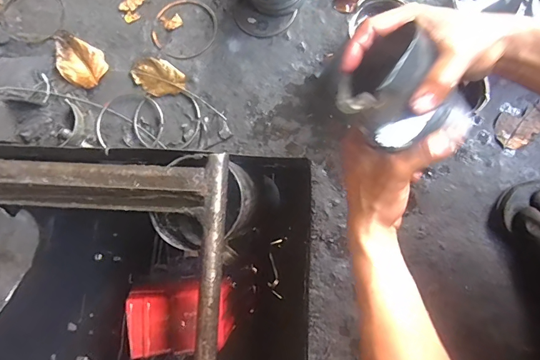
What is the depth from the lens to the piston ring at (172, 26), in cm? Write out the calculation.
Edge pixels: (152, 30), (217, 30)
Real size parallel to the image plane: about 10.1 cm
Apparent size = 217 - 152 = 65 px
Focal length: about 390 px
Distance from the camera = focal length * real size / apparent size = 390 * 10.1 / 65 = 60.6 cm
